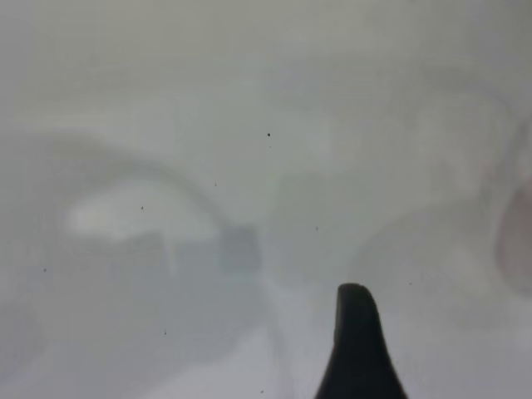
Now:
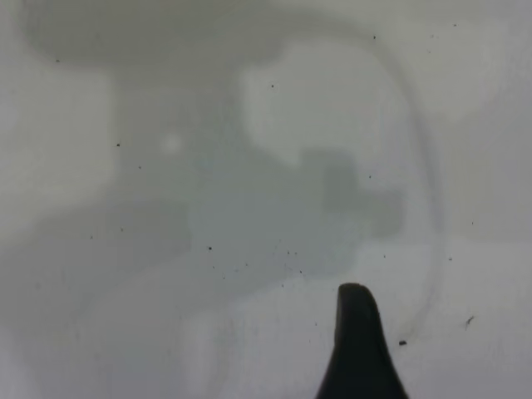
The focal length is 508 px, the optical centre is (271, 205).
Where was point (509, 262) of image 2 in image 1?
[316, 373]
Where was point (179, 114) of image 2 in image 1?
out of view
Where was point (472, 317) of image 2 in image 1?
out of view
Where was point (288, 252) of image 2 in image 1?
out of view
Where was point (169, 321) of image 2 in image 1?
out of view
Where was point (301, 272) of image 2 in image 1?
out of view
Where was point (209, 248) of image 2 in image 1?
out of view
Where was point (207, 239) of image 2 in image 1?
out of view
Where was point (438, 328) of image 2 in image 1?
out of view
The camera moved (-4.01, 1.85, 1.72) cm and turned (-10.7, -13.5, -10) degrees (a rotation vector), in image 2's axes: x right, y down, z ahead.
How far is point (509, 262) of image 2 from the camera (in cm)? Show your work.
Match in image 1: (316, 373)
Lens distortion: small
Corrected for the turn = (316, 373) rotated by (10.7, 13.5, 10) degrees = (414, 293)
Disparity in x = 414 - 509 = -95 px
Pixels from centre = 414 - 271 = 143 px
Depth = (focal length * move right - pixels from centre * move ahead) / disparity = (508 * (-4.01) - 143 * 1.72) / (-95) = (-2037.08 - 245.96) / (-95) = -2283.04 / (-95) = 24.0 cm
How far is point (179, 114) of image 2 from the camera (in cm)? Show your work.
Match in image 1: out of view, so can't triangulate
Depth by eye ~ 20.1 cm
